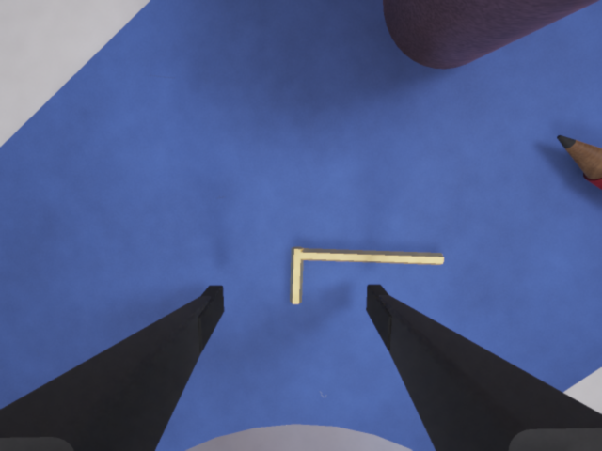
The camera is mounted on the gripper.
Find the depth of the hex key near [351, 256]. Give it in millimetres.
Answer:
About 149mm.
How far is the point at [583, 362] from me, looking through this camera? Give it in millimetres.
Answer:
I'd estimate 164mm.
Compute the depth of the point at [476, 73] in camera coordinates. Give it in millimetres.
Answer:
Roughly 140mm.
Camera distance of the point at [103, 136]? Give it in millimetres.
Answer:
The camera is 145mm from the point at [103, 136].
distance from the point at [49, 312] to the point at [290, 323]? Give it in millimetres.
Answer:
Close to 141mm.
